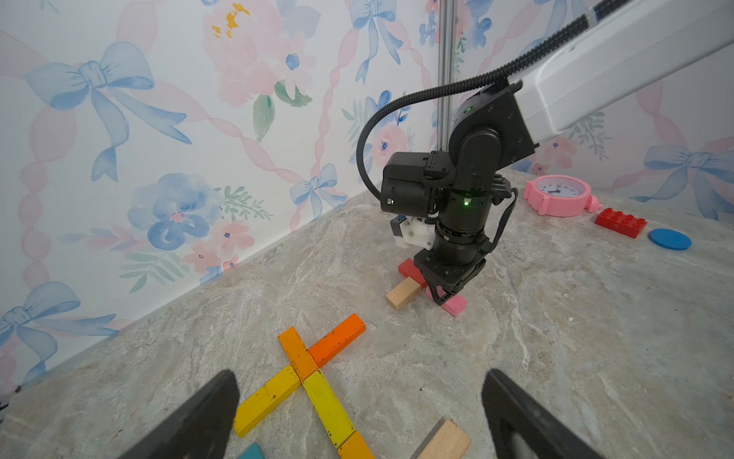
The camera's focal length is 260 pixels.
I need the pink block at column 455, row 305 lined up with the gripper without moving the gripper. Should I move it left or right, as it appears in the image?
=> Left.
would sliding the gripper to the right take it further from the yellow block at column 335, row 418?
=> Yes.
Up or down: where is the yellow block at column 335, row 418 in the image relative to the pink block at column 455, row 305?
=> Down.
